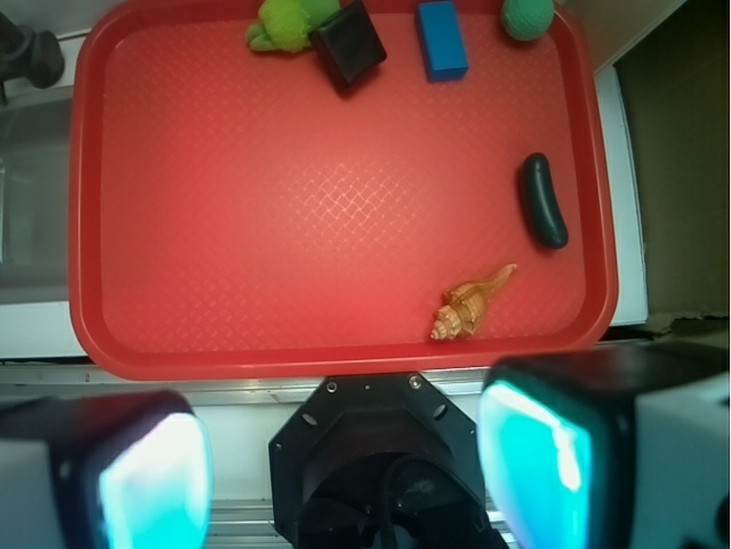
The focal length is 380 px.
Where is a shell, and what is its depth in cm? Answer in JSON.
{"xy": [471, 305], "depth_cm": 26.0}
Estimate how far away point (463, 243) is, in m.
0.289
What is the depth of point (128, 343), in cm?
27.6
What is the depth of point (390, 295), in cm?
28.4
